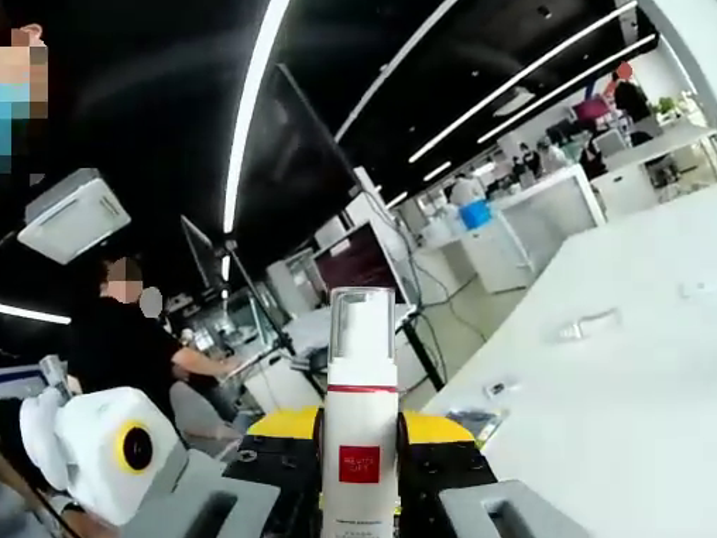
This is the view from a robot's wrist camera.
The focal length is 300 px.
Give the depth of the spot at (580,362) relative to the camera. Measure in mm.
Measured from the camera, the spot at (580,362) is 349 millimeters away.
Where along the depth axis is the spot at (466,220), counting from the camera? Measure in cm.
The spot at (466,220) has a depth from the camera of 295.7 centimeters.
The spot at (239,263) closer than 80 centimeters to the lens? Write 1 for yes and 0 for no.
0
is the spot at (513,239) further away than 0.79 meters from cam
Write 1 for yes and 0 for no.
1
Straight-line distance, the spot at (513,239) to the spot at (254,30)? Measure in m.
Straight-line distance, the spot at (513,239) to the spot at (254,30): 2.181 meters.
